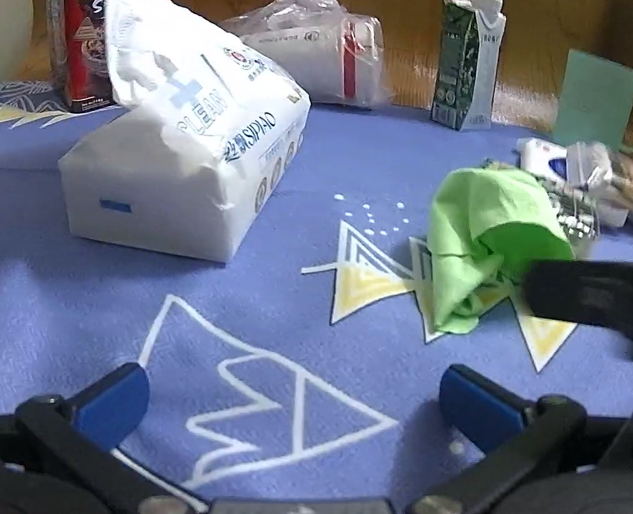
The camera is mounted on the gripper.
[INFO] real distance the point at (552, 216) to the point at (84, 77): 39cm.
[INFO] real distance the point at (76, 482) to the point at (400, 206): 22cm.
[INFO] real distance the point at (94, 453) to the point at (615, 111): 48cm.
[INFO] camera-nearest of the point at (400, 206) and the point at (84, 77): The point at (400, 206).
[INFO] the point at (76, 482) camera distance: 7cm.
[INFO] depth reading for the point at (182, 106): 18cm.
